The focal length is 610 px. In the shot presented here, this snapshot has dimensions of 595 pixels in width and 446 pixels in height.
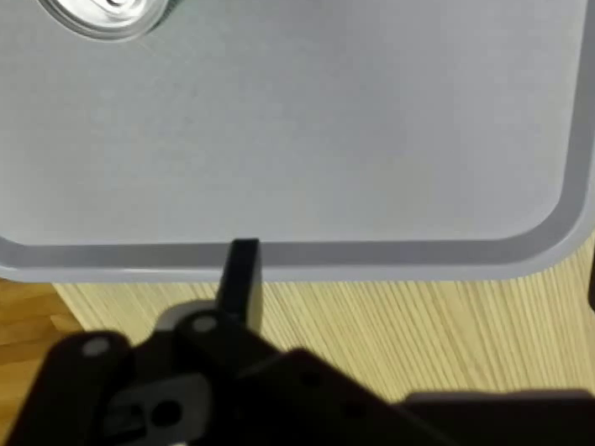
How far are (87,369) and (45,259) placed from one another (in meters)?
0.342

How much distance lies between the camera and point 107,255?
411 millimetres

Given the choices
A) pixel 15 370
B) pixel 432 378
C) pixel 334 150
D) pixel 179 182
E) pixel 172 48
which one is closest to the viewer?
pixel 172 48

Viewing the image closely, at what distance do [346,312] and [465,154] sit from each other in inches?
5.54

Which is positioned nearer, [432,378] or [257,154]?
[257,154]

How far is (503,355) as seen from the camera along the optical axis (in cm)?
43.1

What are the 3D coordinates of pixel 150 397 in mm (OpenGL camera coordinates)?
(-24, -29, -104)

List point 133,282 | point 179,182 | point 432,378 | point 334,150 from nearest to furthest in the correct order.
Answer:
point 334,150, point 179,182, point 133,282, point 432,378

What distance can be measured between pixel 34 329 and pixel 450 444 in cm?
157.5

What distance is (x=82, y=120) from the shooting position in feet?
1.196

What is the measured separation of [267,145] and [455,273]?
139 millimetres

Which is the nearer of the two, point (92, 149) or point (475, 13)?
point (475, 13)

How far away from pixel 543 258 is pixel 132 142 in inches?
10.07

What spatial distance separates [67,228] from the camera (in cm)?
40.9

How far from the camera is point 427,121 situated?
0.341 metres

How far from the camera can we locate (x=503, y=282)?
0.398 meters

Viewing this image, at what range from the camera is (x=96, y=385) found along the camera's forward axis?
0.097 meters

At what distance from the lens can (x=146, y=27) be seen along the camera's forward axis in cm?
22.4

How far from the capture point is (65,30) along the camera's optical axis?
336 mm

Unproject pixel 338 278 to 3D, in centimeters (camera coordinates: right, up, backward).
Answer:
(2.6, -3.5, -39.0)

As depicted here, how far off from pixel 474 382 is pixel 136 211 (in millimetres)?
267

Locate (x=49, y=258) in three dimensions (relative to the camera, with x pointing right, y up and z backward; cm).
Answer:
(-16.6, -2.3, -41.5)
